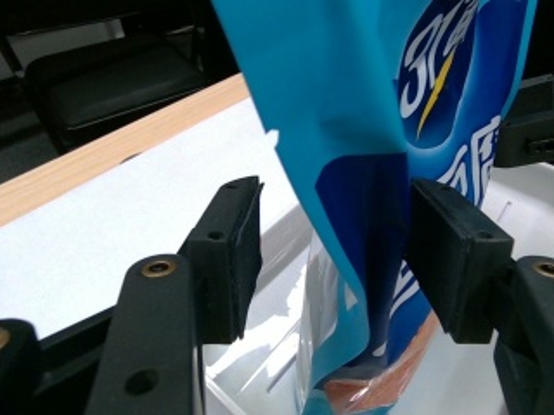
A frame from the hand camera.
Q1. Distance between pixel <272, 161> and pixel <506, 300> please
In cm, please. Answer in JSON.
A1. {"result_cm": 33.9}

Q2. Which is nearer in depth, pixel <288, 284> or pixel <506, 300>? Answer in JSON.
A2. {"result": "pixel <506, 300>"}

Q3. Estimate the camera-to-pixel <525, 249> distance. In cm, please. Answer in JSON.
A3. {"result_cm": 29.7}

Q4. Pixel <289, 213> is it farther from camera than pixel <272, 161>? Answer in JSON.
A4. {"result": false}

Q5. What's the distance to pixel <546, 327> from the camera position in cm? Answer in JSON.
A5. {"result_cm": 5.5}

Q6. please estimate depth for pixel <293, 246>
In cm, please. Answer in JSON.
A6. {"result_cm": 31.2}

